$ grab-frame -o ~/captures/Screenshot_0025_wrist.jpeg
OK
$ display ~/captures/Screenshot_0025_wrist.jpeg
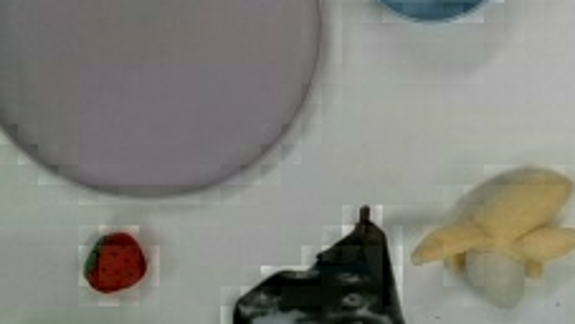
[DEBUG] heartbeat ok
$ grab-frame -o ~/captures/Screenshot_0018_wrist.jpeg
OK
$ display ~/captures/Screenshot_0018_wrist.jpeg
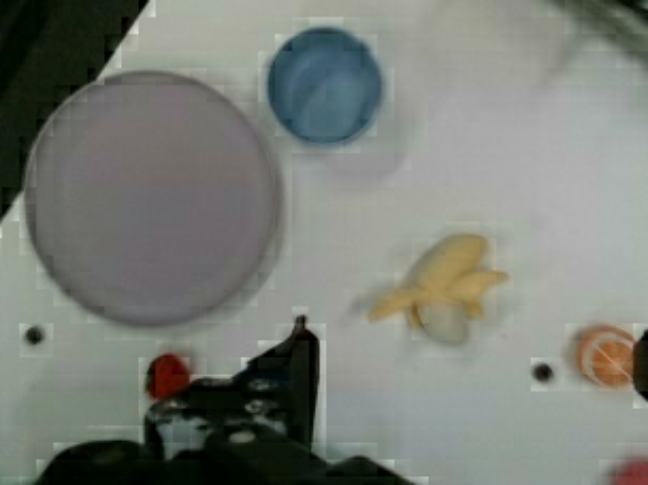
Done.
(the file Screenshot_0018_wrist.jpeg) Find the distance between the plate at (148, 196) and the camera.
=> 60.7 cm
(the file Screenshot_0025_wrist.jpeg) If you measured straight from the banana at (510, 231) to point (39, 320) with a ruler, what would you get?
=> 34.7 cm
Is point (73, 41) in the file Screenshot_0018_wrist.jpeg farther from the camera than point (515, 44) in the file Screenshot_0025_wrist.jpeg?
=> yes
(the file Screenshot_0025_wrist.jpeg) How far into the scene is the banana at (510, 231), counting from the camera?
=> 55.1 cm
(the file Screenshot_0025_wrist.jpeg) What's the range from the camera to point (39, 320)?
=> 59.3 cm
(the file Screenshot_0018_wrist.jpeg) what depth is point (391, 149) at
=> 63.2 cm
